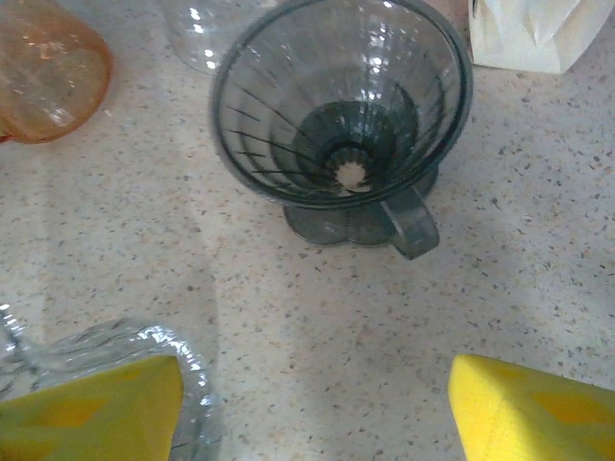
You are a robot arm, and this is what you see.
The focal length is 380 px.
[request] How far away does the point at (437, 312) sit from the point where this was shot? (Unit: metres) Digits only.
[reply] 0.195
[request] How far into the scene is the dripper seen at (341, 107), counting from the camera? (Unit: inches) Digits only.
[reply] 7.9
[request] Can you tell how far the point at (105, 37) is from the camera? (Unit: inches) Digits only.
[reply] 12.0
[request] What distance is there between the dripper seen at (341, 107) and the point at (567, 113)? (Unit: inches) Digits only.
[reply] 5.2
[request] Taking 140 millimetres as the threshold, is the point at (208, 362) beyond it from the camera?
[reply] Yep.
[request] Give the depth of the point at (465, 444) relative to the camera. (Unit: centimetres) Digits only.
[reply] 8.5
